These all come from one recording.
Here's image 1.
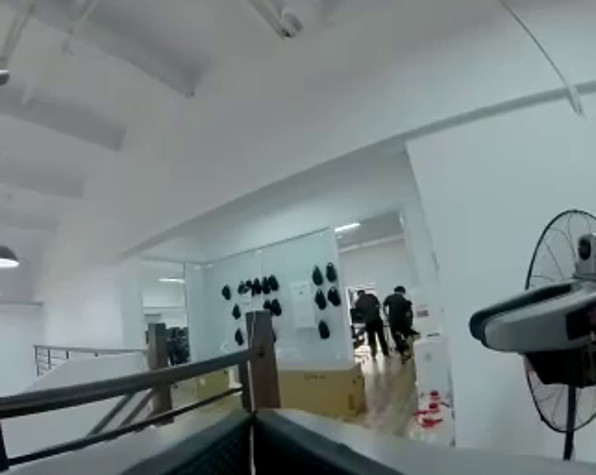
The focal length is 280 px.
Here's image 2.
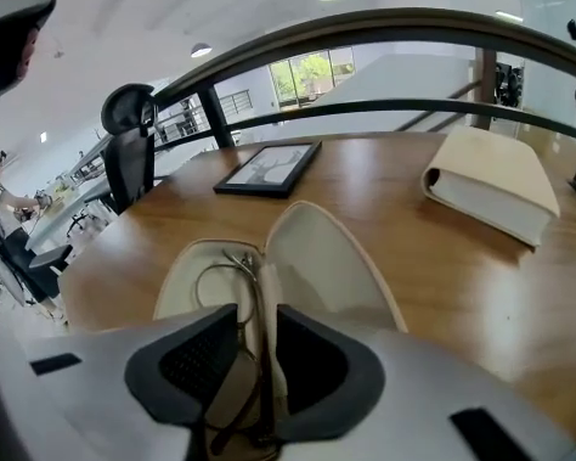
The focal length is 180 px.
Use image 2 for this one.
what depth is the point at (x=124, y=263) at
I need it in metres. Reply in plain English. Measured from the camera, the point at (x=124, y=263) is 0.22 m away.
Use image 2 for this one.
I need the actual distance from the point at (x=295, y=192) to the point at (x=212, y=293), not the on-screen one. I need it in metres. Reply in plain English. The distance of the point at (x=295, y=192) from the point at (x=212, y=293) is about 0.18 m.
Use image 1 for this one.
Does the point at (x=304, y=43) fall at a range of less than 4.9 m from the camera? Yes
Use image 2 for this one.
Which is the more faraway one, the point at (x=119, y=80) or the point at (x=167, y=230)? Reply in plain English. Depth comparison of the point at (x=119, y=80) and the point at (x=167, y=230): the farther is the point at (x=119, y=80).
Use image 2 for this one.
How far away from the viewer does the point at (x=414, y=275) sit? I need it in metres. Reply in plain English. In camera coordinates, the point at (x=414, y=275) has a depth of 0.14 m.
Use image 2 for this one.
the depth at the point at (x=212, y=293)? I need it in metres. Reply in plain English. The z-distance from the camera to the point at (x=212, y=293) is 0.16 m.
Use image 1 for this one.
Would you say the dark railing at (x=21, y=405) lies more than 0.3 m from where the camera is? Yes
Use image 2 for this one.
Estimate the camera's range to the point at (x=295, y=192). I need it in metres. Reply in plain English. The point at (x=295, y=192) sits 0.26 m from the camera.
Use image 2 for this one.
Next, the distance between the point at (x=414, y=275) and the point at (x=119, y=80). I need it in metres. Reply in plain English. Taking depth into account, the point at (x=414, y=275) and the point at (x=119, y=80) are 5.95 m apart.
